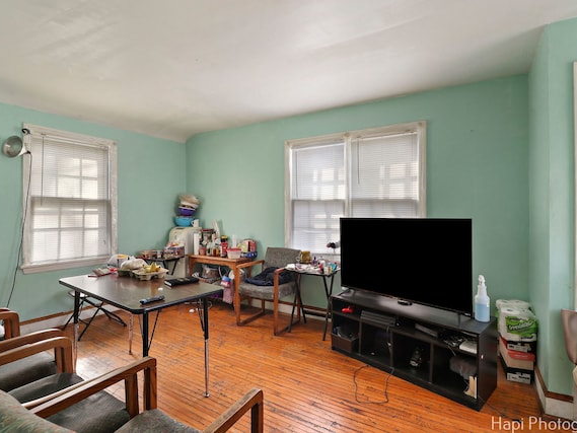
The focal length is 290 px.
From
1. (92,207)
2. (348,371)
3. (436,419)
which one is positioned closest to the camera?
(436,419)

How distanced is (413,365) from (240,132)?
3.74 meters

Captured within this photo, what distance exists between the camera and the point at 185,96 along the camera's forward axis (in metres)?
3.35

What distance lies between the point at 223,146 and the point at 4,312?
3.24 meters

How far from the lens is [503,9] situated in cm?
181

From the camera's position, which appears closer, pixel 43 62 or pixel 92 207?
pixel 43 62

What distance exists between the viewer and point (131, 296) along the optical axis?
7.18 ft

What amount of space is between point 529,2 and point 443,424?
8.96 ft

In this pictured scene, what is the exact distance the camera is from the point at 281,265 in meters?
3.93

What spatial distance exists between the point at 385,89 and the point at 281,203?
1930 mm

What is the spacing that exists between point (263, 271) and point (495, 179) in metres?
2.84

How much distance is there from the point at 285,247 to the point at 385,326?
72.4 inches

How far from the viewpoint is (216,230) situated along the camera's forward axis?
4.66 m

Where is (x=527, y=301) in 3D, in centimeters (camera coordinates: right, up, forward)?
(218, -78, 258)

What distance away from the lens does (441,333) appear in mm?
2279

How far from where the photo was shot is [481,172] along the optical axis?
2.81 metres

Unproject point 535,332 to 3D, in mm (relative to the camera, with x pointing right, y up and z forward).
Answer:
(1948, -910, 2226)

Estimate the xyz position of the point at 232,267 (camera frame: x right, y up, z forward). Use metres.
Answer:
(-0.73, -0.67, 3.90)

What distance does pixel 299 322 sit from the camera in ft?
12.2

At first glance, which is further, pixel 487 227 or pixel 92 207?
pixel 92 207

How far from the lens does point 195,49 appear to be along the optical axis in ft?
7.69

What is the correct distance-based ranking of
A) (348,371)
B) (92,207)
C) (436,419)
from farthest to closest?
1. (92,207)
2. (348,371)
3. (436,419)
